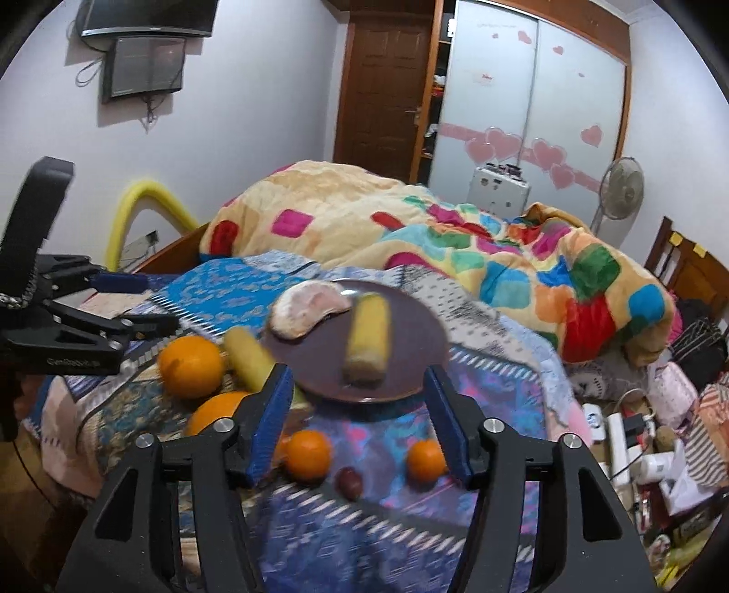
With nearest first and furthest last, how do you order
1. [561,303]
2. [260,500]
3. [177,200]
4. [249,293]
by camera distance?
[260,500], [249,293], [561,303], [177,200]

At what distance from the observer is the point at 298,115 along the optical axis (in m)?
1.899

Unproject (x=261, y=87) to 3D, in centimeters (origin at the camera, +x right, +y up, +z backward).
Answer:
(-61.6, 139.4, -136.4)

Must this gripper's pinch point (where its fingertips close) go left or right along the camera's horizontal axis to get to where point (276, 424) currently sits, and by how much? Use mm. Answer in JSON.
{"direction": "left", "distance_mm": 29}

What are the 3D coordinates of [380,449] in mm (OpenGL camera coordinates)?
(19, -115, -200)

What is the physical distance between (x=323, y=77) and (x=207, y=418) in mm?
2802

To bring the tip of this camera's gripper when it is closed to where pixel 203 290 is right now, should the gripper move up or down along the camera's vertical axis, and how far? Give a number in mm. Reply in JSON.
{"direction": "up", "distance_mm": 53}

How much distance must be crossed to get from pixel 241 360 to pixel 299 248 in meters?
0.397

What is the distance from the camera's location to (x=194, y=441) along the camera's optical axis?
2.55 inches

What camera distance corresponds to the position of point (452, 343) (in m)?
0.311

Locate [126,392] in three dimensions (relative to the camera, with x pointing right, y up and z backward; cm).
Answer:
(-22.2, -8.7, -19.5)

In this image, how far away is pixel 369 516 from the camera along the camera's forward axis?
0.153 metres

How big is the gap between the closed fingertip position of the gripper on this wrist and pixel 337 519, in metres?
0.111

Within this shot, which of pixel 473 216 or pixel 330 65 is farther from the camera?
pixel 330 65

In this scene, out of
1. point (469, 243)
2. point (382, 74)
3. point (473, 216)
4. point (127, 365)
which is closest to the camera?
point (127, 365)

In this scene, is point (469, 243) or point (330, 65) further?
point (330, 65)

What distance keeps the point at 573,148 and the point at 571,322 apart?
176.4 centimetres

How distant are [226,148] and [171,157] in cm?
41.2

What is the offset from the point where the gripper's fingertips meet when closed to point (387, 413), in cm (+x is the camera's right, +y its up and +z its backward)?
(2.6, -5.9, -10.0)

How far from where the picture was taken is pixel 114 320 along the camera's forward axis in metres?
0.122

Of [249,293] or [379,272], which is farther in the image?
[379,272]

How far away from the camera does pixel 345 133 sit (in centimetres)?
239.9

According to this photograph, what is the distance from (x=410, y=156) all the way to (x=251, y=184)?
143.4 cm

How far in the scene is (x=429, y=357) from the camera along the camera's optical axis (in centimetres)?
27.4

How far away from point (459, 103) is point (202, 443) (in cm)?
215.5

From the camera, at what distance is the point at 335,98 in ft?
7.207

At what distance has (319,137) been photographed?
2360mm
